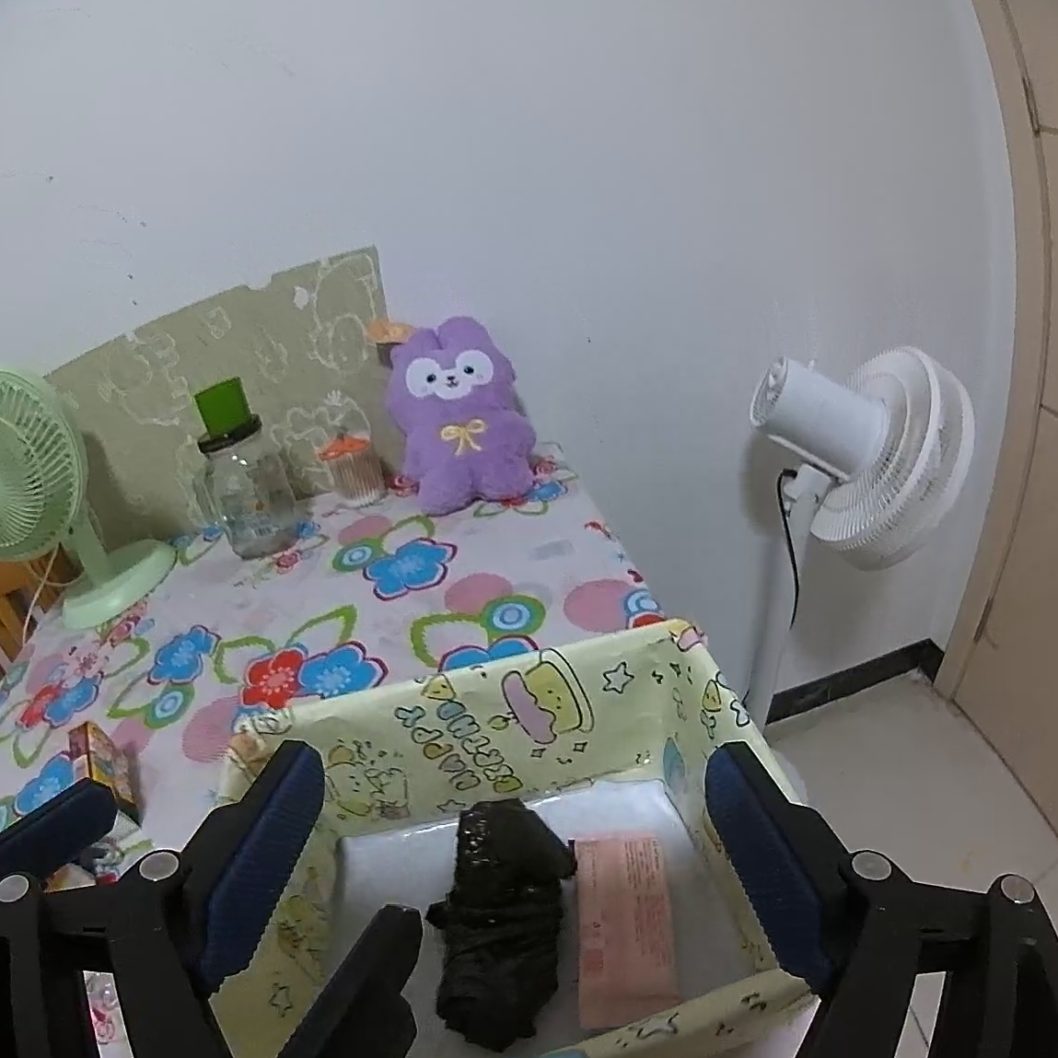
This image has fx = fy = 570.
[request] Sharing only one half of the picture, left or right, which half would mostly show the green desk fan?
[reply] left
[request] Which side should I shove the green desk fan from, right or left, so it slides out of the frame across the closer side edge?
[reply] right
